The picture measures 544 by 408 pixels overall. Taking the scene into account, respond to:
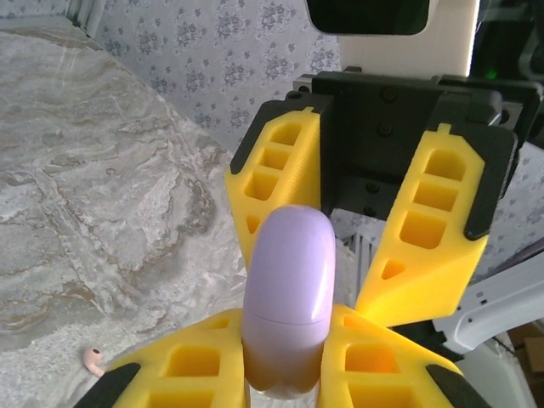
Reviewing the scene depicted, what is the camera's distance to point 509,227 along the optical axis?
27.12 inches

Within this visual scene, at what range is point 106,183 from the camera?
1.421 ft

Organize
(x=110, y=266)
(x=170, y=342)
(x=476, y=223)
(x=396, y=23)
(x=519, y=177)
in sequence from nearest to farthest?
1. (x=170, y=342)
2. (x=476, y=223)
3. (x=396, y=23)
4. (x=110, y=266)
5. (x=519, y=177)

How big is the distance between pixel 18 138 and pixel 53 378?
0.280 metres

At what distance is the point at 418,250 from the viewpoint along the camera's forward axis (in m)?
0.091

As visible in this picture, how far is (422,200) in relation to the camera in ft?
0.340

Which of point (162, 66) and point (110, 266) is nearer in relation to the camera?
point (110, 266)

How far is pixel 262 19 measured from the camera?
1.952 ft

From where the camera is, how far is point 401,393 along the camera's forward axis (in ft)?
0.182

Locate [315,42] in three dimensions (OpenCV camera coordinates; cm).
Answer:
(7.1, -29.1, 59.3)

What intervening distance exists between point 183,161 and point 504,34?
18.46 inches

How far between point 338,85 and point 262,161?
4.7cm

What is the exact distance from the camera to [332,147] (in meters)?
0.148

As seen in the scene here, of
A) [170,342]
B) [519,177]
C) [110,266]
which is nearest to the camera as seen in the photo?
[170,342]

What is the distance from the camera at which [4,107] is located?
40.8 centimetres

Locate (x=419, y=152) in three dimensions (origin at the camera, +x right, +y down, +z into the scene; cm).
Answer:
(4.6, -1.7, 10.6)

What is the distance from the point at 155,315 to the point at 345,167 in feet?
0.977

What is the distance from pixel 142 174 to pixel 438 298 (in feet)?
1.505

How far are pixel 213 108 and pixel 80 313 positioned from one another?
494 millimetres

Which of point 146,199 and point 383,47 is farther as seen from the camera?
point 146,199

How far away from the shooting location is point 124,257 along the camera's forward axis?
385mm

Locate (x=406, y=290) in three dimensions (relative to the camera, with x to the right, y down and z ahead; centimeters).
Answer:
(3.5, 2.3, 8.9)

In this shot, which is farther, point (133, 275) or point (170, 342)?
point (133, 275)
